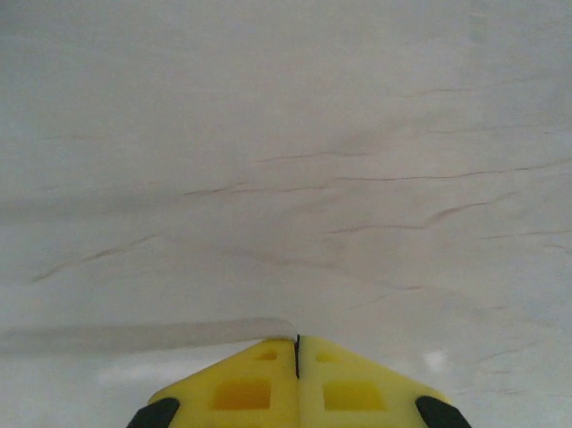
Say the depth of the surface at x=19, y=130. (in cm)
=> The distance from the camera to the surface at x=19, y=130 is 13.3 cm.
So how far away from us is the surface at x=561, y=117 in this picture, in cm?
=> The camera is separated from the surface at x=561, y=117 by 11.6 cm.
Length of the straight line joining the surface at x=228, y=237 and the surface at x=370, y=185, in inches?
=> The vector from the surface at x=228, y=237 to the surface at x=370, y=185 has a length of 2.0 in.
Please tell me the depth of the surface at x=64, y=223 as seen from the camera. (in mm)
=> The depth of the surface at x=64, y=223 is 136 mm.
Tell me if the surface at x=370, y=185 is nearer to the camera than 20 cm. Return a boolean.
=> true
